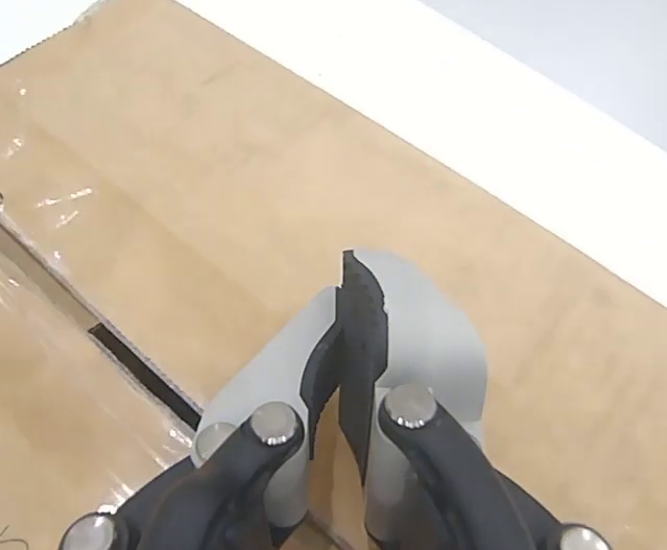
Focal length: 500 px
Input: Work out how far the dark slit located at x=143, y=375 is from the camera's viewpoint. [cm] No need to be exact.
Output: 14cm
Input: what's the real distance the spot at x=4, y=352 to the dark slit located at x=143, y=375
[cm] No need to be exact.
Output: 4cm
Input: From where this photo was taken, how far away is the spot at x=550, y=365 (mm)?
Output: 146mm
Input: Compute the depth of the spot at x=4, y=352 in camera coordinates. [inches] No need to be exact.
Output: 6in
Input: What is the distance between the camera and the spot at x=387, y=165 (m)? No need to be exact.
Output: 0.18m
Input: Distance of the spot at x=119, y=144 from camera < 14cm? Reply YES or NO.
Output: NO
